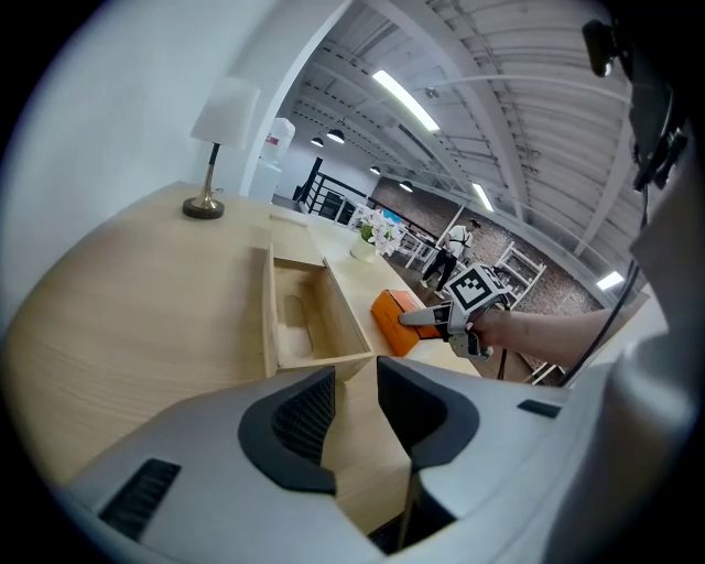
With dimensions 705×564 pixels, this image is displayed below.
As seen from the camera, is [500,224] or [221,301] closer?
[221,301]

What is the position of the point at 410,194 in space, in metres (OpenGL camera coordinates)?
(1.971, 3.057, -5.323)

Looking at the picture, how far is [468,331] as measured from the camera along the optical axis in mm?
244

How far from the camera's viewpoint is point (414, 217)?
518.9cm

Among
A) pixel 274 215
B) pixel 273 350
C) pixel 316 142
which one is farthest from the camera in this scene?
pixel 316 142

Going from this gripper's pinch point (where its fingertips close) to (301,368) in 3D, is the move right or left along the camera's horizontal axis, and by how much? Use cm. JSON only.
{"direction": "left", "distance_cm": 6.1}

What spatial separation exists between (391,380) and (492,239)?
17.045 ft

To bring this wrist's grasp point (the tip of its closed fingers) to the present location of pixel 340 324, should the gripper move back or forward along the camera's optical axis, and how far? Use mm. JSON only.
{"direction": "forward", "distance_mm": 141}

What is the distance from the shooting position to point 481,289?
225 millimetres

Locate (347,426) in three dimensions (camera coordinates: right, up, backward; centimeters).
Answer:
(-0.9, -19.3, -17.7)

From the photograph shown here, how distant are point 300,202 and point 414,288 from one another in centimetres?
348.7

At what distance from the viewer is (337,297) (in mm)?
271

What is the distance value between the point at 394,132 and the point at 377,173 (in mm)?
2304

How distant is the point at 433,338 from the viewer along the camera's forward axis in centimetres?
29.9

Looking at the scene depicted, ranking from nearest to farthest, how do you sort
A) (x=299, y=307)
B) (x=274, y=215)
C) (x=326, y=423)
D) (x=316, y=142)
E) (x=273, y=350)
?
(x=326, y=423), (x=273, y=350), (x=299, y=307), (x=274, y=215), (x=316, y=142)

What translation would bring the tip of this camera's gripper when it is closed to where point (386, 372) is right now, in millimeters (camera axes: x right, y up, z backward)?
(12, -6, 12)

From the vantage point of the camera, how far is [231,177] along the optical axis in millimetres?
747

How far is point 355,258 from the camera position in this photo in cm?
65.1

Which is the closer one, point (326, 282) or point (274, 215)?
point (326, 282)

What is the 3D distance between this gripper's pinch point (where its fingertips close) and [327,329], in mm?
182

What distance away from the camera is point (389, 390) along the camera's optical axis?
0.311ft

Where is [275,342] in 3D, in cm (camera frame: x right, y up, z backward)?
(-7.5, -5.9, -14.5)

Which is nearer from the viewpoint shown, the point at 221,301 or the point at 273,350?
the point at 273,350

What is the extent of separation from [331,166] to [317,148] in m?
0.758

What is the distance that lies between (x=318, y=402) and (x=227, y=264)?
33.3 centimetres

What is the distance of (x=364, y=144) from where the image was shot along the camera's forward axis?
444.4 cm

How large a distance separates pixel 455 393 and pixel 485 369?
3.045 meters
